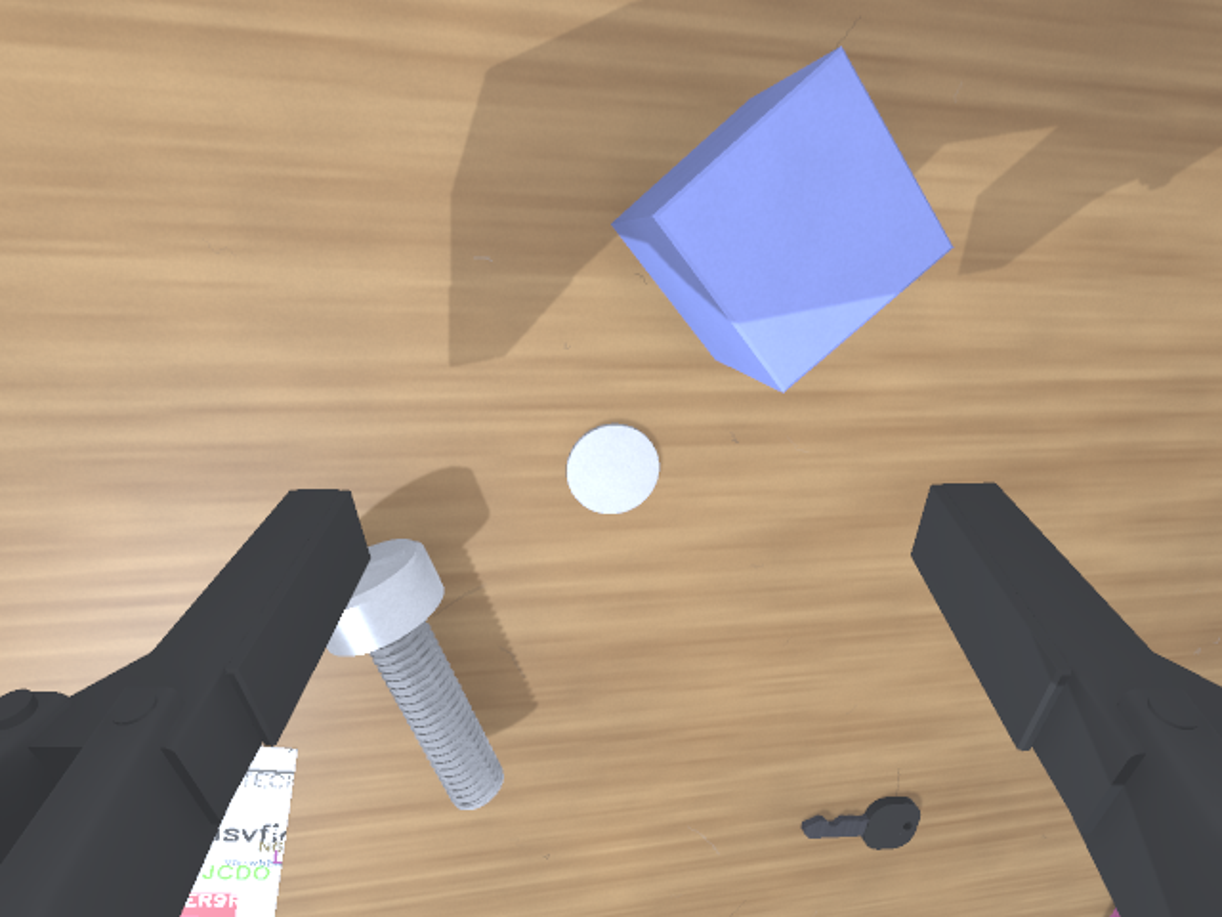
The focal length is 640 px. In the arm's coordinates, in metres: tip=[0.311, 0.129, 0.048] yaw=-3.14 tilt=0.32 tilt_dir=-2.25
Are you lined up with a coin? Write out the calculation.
Coin: at (611, 469)
Spot straight below the gripper: (591, 439)
Offset right in the image ≈ 0.005 m
Offset up in the image ≈ -0.009 m
Image right, in the arm's axes = (cos(yaw), sin(yaw)) = (cos(-3.14), sin(-3.14)) = (-1.000, -0.002)
Image up, in the arm's axes = (-sin(yaw), cos(yaw)) = (0.002, -1.000)
Move = offset right × image right + offset up × image up = 0.005 × (-1.000, -0.002) + (-0.009) × (0.002, -1.000) = (-0.005, 0.009) m
Target = tip + move = (0.311, 0.129) + (-0.005, 0.009) = (0.306, 0.138) m
Distance to move = √((-0.005)² + 0.009²) = 0.010 m
Lined up (within 0.02 m)? 0.010 < 0.02, so yes
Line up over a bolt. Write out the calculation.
Bolt: at (419, 667)
Spot straight below the gripper: (591, 439)
Offset right in the image ≈ -0.048 m
Offset up in the image ≈ -0.051 m
Image right, in the arm's axes = (cos(yaw), sin(yaw)) = (cos(-3.14), sin(-3.14)) = (-1.000, -0.002)
Image up, in the arm's axes = (-sin(yaw), cos(yaw)) = (0.002, -1.000)
Move = offset right × image right + offset up × image up = -0.048 × (-1.000, -0.002) + (-0.051) × (0.002, -1.000) = (0.048, 0.051) m
Target = tip + move = (0.311, 0.129) + (0.048, 0.051) = (0.359, 0.180) m
Distance to move = √(0.048² + 0.051²) = 0.070 m
Already lined up (within 0.02 m)? 0.070 ≥ 0.02, so no
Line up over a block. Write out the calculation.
Block: at (787, 226)
Spot straight below the gripper: (591, 439)
Offset right in the image ≈ 0.032 m
Offset up in the image ≈ 0.051 m
Image right, in the arm's axes = (cos(yaw), sin(yaw)) = (cos(-3.14), sin(-3.14)) = (-1.000, -0.002)
Image up, in the arm's axes = (-sin(yaw), cos(yaw)) = (0.002, -1.000)
Move = offset right × image right + offset up × image up = 0.032 × (-1.000, -0.002) + 0.051 × (0.002, -1.000) = (-0.032, -0.051) m
Target = tip + move = (0.311, 0.129) + (-0.032, -0.051) = (0.279, 0.078) m
Distance to move = √((-0.032)² + (-0.051)²) = 0.060 m
Already lined up (within 0.02 m)? 0.060 ≥ 0.02, so no
